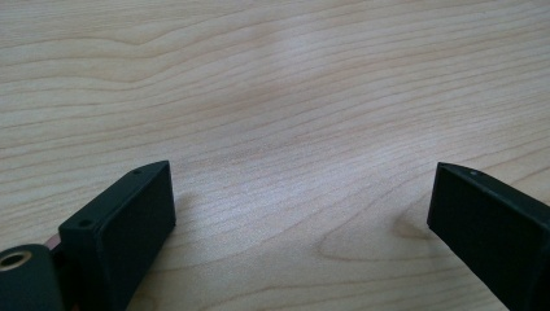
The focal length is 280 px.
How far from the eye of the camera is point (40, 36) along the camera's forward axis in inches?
5.49

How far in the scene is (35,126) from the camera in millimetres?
115

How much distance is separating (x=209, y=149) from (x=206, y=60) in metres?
0.050

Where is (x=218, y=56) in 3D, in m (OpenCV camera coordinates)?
(-0.028, -0.048, 0.137)

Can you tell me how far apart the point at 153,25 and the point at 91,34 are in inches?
1.21

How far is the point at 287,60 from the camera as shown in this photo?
137 millimetres

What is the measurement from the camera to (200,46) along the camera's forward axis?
0.140 m

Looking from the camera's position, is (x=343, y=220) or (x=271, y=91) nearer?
(x=343, y=220)

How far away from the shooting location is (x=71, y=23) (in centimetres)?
14.5

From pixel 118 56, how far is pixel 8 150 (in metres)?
0.060

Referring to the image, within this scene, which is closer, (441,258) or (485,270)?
(485,270)

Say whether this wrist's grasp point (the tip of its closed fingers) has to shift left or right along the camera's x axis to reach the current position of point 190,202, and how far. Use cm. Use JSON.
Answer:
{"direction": "left", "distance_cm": 4.0}

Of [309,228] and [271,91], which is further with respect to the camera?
[271,91]

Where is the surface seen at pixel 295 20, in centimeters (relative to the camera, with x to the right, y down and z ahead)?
(1.1, -7.3, 15.2)

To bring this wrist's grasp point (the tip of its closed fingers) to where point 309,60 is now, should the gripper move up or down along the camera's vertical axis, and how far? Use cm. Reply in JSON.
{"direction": "up", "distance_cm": 5.4}

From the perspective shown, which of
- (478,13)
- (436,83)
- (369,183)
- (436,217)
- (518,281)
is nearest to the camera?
(518,281)

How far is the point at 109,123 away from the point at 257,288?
0.088 metres

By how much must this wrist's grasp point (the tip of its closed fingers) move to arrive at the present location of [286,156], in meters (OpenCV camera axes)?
(-0.005, -0.007, -0.002)

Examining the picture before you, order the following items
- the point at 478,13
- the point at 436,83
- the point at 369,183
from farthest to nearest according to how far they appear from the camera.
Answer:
the point at 478,13 → the point at 436,83 → the point at 369,183

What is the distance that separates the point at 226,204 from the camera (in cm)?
10.2

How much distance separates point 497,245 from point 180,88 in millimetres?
124

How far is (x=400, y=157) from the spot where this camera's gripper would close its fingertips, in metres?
0.042

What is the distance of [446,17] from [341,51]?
0.230 feet

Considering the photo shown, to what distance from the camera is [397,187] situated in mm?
107

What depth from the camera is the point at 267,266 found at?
92 millimetres

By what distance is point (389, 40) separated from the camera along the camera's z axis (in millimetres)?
146

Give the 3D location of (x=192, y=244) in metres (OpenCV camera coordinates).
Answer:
(-0.028, 0.030, 0.095)
